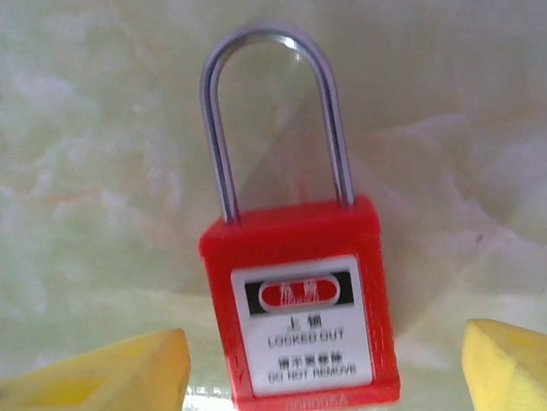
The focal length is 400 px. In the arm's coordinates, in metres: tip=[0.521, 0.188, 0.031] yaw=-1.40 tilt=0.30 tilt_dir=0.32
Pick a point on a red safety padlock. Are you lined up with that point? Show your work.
Red safety padlock: at (301, 324)
Where the gripper would land: (324, 343)
Gap right in the picture ≈ -0.004 m
Gap up in the picture ≈ 0.008 m
Picture right, in the arm's axes = (cos(yaw), sin(yaw)) = (cos(-1.40), sin(-1.40)) = (0.170, -0.985)
Picture up, in the arm's axes = (-sin(yaw), cos(yaw)) = (0.985, 0.170)
Move = gap right × picture right + gap up × picture up = -0.004 × (0.170, -0.985) + 0.008 × (0.985, 0.170) = (0.007, 0.005) m
Goal = tip + move = (0.521, 0.188) + (0.007, 0.005) = (0.528, 0.193) m
Distance to move = √(0.007² + 0.005²) = 0.009 m
Lined up (within 0.02 m)? 0.009 < 0.02, so yes
